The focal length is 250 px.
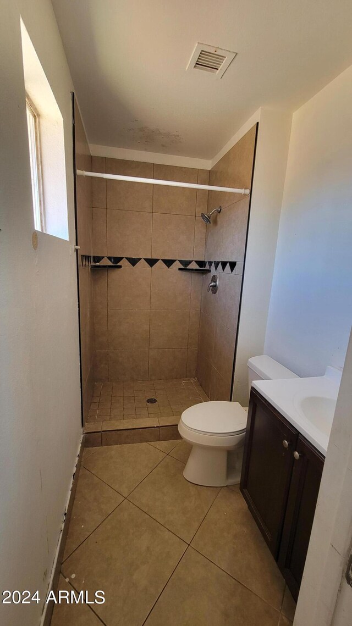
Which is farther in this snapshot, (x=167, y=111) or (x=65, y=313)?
(x=167, y=111)

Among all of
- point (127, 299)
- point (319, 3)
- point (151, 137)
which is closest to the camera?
point (319, 3)

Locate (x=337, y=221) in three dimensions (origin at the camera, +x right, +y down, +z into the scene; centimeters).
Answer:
(83, -47, 127)

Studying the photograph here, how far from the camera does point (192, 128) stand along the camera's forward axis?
6.24ft

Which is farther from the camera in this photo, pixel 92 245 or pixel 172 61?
pixel 92 245

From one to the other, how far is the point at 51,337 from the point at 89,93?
5.08 feet

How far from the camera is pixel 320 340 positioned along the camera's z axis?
4.49 feet

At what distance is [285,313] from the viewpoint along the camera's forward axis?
65.1 inches

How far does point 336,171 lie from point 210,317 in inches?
57.6

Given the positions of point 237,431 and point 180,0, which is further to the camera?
point 237,431

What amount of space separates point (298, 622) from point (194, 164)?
2938mm

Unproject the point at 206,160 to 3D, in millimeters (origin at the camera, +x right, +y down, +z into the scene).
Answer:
(303, -1520, 2475)

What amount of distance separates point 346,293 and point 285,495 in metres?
0.94

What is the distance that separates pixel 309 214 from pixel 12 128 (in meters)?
1.46

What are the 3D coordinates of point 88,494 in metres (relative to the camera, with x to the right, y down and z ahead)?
(-0.53, 1.09, 1.49)

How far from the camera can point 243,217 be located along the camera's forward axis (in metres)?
1.79

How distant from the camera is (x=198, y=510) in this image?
143cm

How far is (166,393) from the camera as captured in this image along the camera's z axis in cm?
252

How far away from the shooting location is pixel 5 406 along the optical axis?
0.62m

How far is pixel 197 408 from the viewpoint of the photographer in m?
1.68

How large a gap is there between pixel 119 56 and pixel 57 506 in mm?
2194

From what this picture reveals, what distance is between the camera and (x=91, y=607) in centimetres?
101

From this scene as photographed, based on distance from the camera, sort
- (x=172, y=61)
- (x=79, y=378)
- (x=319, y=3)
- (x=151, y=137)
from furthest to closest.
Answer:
(x=151, y=137)
(x=79, y=378)
(x=172, y=61)
(x=319, y=3)
